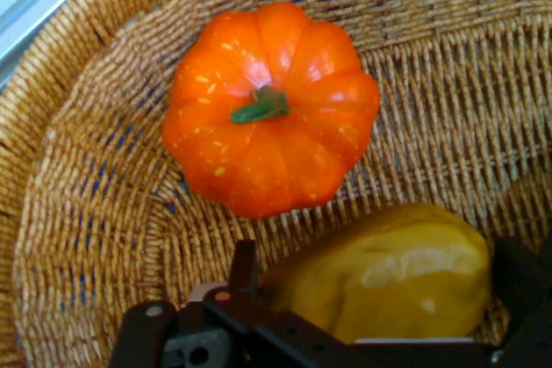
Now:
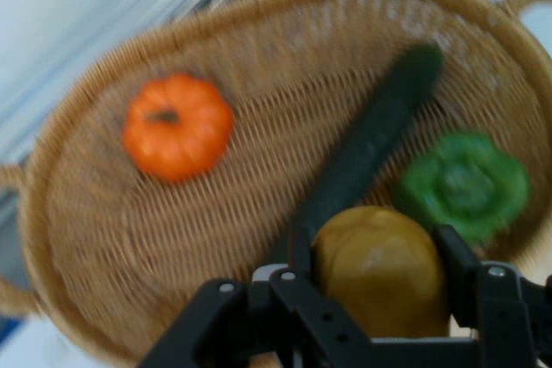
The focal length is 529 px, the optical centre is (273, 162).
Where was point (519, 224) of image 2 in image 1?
out of view
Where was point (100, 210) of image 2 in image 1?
[112, 247]
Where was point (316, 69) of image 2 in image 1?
[510, 8]
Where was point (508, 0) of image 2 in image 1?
out of view
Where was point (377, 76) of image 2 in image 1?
out of view
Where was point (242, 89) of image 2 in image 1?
[373, 32]
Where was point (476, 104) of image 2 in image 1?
out of view
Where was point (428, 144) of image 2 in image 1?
out of view
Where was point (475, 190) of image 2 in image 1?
out of view
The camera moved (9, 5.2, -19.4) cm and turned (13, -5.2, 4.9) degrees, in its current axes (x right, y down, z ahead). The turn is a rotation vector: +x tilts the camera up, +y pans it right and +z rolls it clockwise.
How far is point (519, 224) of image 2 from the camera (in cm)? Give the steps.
Match in image 1: out of view, so can't triangulate
Depth by eye: about 33.5 cm
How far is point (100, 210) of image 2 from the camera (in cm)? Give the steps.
Match in image 1: (112, 247)
Lens distortion: small
Corrected for the turn = (112, 247) rotated by (-13, 5.2, -4.9) degrees = (168, 386)
Parallax in y = 386 - 210 = 176 px
Pixels from centre = 386 - 162 = 224 px
Depth = (focal length * move down - pixels from centre * move ahead) / parallax = (529 * 5.2 - 224 * (-19.4)) / 176 = (2750.8 - (-4345.6)) / 176 = 7096.4 / 176 = 40.3 cm
